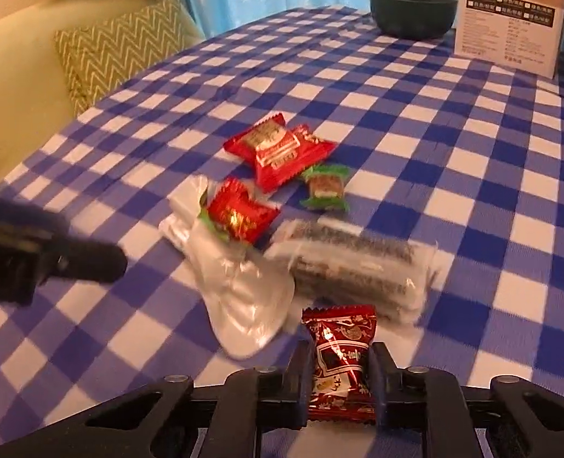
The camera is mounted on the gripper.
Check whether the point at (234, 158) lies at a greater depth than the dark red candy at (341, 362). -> yes
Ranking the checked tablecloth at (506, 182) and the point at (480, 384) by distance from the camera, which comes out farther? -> the checked tablecloth at (506, 182)
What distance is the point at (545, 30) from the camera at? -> 36.8 centimetres
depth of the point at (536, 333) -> 16.7 centimetres
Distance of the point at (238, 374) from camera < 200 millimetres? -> yes
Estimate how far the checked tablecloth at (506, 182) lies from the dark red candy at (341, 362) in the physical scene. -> 19.8 centimetres
